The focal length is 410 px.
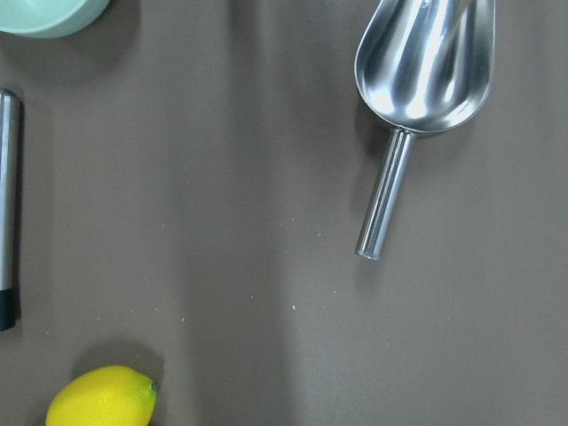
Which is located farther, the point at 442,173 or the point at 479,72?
the point at 442,173

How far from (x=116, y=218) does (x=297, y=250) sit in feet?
0.530

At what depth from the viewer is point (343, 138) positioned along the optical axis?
13.42 inches

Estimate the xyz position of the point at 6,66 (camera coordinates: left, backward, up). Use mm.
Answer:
(249, -365, 130)

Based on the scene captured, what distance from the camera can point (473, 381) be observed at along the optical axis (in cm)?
33.8

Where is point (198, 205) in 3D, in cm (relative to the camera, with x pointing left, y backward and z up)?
(7.5, -35.4, 0.5)

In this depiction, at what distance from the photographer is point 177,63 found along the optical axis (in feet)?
1.153

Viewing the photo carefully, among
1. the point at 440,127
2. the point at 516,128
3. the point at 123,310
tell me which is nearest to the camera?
the point at 440,127

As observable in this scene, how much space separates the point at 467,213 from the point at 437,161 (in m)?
0.049

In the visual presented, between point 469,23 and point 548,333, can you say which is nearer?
point 469,23

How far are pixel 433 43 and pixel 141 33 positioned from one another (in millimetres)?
241

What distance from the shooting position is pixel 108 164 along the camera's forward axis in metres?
0.360

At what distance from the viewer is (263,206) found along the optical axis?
349 millimetres

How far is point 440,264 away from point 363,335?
0.088m

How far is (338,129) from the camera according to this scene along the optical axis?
13.43 inches

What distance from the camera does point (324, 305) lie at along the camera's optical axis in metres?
0.347

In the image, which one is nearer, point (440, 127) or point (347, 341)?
point (440, 127)

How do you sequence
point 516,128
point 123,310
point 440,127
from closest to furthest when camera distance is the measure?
point 440,127 → point 516,128 → point 123,310

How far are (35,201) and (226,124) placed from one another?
18.7 cm

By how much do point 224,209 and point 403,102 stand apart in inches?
6.66

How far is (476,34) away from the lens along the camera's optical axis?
301 millimetres

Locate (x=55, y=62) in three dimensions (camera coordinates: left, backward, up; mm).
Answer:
(203, -361, 132)

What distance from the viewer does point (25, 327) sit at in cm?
37.2
